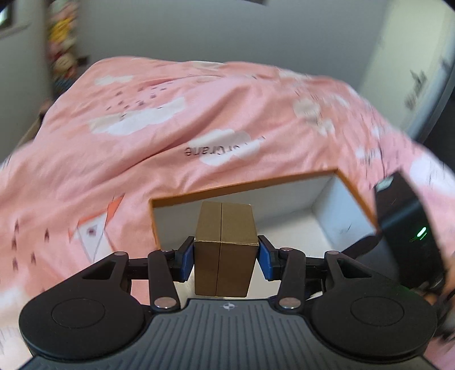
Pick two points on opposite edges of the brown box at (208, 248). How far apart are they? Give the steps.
True size ~ 1.6 cm
Endpoints: (194, 247), (219, 249)
Size in the image = sqrt((219 - 194)**2 + (249 - 247)**2) = 25 px
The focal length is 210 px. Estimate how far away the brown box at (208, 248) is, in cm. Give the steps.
Distance = focal length * true size / size in the image = 210 * 1.6 / 25 = 13.4 cm
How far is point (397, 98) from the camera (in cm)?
154.1
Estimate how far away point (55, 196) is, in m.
0.260
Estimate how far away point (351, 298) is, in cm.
5.4
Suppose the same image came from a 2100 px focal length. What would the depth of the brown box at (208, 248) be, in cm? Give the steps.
Distance = focal length * true size / size in the image = 2100 * 1.6 / 25 = 134.4 cm
